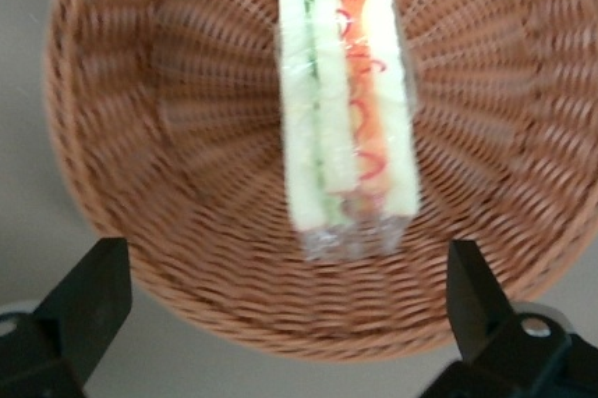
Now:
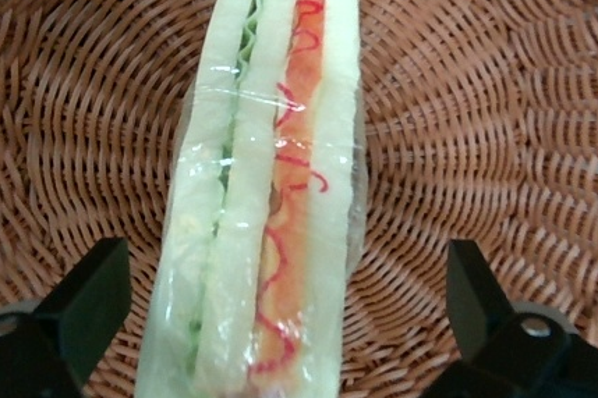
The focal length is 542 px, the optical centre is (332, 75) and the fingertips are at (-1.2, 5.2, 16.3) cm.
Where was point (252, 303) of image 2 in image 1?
[351, 142]
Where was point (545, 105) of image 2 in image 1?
out of view
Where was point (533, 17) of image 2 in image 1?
out of view
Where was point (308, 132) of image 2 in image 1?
[365, 36]
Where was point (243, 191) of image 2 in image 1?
[329, 77]
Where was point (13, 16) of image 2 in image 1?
[136, 11]
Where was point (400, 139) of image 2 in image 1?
[435, 47]
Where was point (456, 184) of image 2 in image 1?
[485, 75]
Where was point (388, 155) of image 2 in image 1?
[428, 61]
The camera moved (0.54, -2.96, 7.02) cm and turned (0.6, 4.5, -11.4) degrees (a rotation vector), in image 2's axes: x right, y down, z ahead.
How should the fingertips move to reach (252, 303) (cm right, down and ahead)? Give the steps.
Same point in image 1: (351, 142)
Lens distortion: small
Corrected for the turn = (351, 142) rotated by (-0.6, -4.5, 11.4) degrees = (294, 146)
Parallax in y = 146 − 303 = -157 px
Pixels from centre = 146 − 75 = 71 px
Depth = (focal length × move down − pixels from centre × move ahead) / parallax = (542 × (-2.96) − 71 × 7.02) / (-157) = (-1604.32 − 498.42) / (-157) = -2102.74 / (-157) = 13.4 cm
Right of the camera = (x − centre x) × depth / focal length = (252 − 332) × 13.4 / 542 = -2.0 cm
Down from the camera = (y − centre y) × depth / focal length = (303 − 75) × 13.4 / 542 = 5.6 cm
Offset = (right, down, depth) − fingertips = (-2.0, 5.6, 13.4) − (-1.2, 5.2, 16.3) = (-0.8, 0.4, -2.9) cm
If I closed now, would that point be between the fingertips? maybe
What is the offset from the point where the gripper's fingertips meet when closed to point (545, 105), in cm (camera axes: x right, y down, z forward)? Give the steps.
Same point in image 1: out of view, so can't triangulate
Depth by eye ≈ 22.6 cm
Right of the camera = (x − centre x) × depth / focal length = (545 − 332) × 22.6 / 542 = 8.9 cm
Down from the camera = (y − centre y) × depth / focal length = (105 − 75) × 22.6 / 542 = 1.3 cm
Offset = (right, down, depth) − fingertips = (8.9, 1.3, 22.6) − (-1.2, 5.2, 16.3) = (10.1, -3.9, 6.3) cm
If I closed now, would that point be between the fingertips? no
